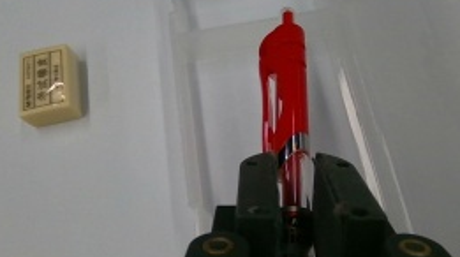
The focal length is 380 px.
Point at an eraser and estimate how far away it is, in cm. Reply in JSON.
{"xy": [48, 83], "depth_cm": 16.5}
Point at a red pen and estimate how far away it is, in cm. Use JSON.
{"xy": [284, 95], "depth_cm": 10.2}
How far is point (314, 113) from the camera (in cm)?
16.7
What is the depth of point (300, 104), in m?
0.101
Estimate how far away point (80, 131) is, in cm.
17.0
